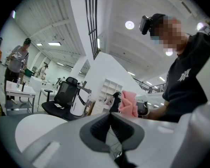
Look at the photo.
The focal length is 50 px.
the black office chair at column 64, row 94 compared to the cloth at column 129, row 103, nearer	the cloth
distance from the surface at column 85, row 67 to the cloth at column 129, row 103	4.94 metres
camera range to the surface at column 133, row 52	4.47 metres
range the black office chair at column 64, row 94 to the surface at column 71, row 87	0.29 metres
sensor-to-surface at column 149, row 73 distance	5.44 metres
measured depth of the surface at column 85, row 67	4.45 metres
